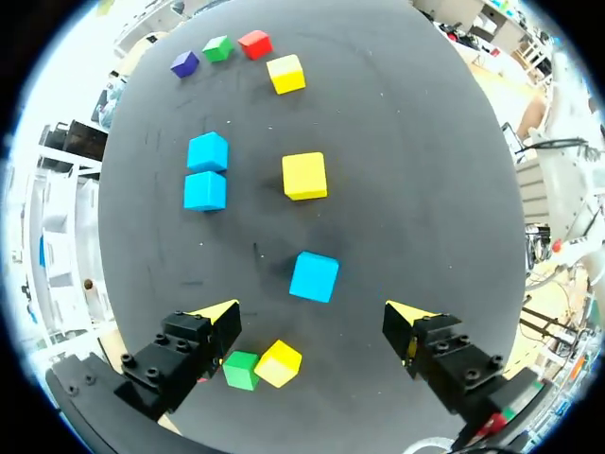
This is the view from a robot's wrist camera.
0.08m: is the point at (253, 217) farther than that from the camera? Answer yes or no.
Yes
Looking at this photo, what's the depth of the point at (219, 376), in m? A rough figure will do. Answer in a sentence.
I'd estimate 0.18m.
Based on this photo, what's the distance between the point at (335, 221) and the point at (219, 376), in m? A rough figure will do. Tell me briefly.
Roughly 0.23m in a straight line.
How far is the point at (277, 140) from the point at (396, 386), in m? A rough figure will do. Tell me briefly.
Just about 0.29m.
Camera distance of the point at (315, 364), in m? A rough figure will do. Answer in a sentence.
It's roughly 0.17m from the lens.
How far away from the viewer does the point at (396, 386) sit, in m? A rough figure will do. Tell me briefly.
0.16m, roughly.
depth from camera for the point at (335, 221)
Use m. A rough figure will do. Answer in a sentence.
The depth is 0.17m.
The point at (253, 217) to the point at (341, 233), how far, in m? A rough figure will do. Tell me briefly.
Around 0.08m.
